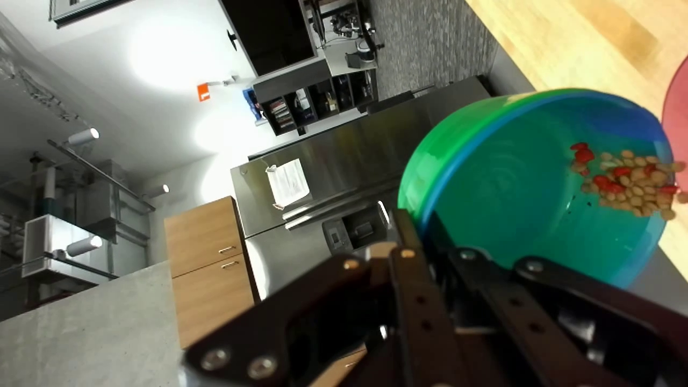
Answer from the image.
**Tell me which of point (293, 110) and point (126, 336) sits nearer to the lens.**
point (126, 336)

**At which pixel can you see the blue bowl, and how far away, in cm?**
(516, 177), 21 centimetres

